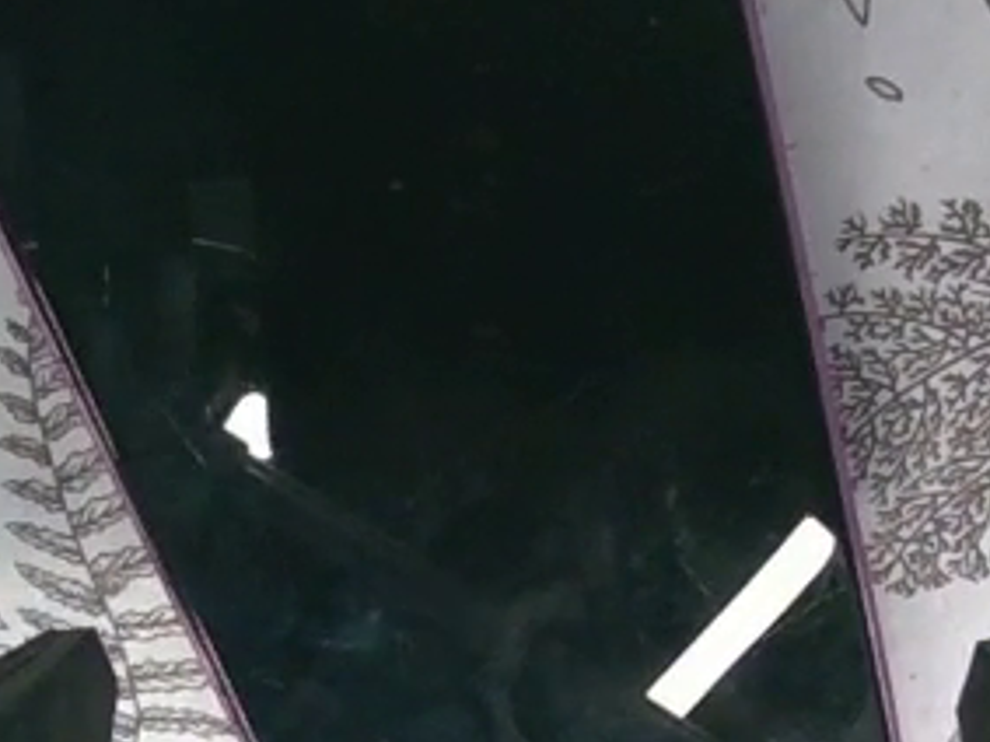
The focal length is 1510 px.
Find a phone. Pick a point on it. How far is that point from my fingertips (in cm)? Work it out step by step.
Where the fingertips would meet: at (541, 674), depth ≈ 14.9 cm
Phone: at (344, 68), depth ≈ 13.1 cm
Ahead = object depth - fingertip depth = 13.1 - 14.9 = -1.8 cm
Right of the fingertips ≈ -1.7 cm
Down from the fingertips ≈ -5.5 cm
Distance = √(ahead² + right² + down²) = √((-1.8)² + (-1.7)² + (-5.5)²) = 6.0 cm
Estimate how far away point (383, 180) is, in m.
0.136
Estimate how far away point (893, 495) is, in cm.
16.7
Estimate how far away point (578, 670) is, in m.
0.165
